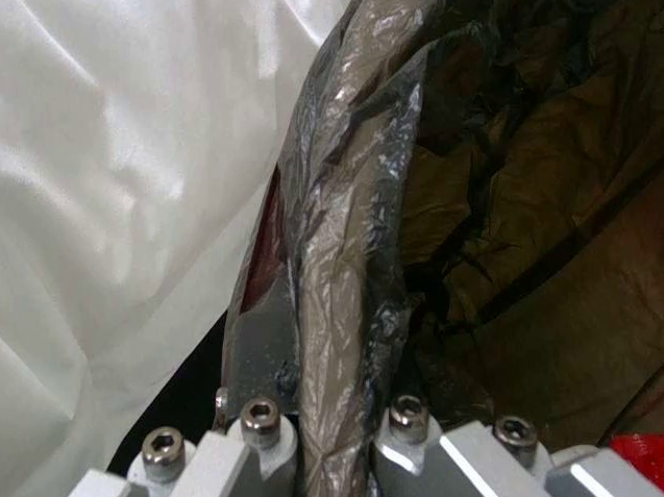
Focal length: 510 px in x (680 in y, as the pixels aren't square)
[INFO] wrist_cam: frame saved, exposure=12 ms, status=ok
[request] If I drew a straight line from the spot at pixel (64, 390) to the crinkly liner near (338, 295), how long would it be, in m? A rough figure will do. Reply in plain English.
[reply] Best guess: 0.15 m.
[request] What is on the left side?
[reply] It is a draped sheet of shiny white fabric.
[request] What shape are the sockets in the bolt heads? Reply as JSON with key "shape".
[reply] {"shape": "hexagon"}
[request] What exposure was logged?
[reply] 12 ms
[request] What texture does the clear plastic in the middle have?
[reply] Wrinkled and glossy
